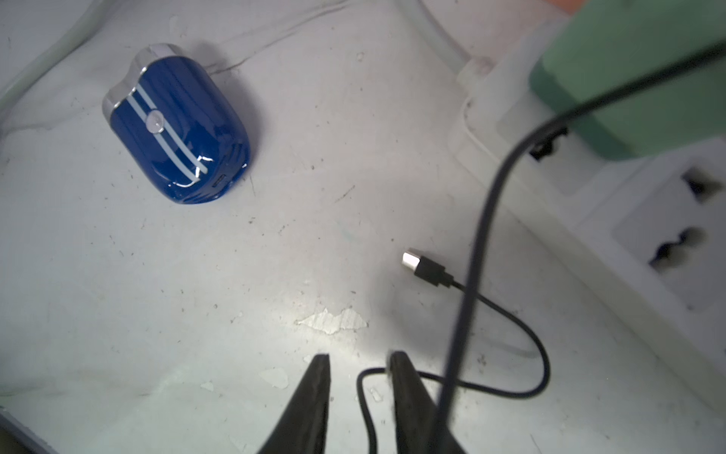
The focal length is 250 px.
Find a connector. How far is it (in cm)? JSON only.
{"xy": [427, 270], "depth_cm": 12.7}
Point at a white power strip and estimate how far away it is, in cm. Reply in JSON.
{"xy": [629, 220], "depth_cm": 8.5}
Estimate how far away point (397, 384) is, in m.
0.085
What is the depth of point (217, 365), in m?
0.154
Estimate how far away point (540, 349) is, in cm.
11.8
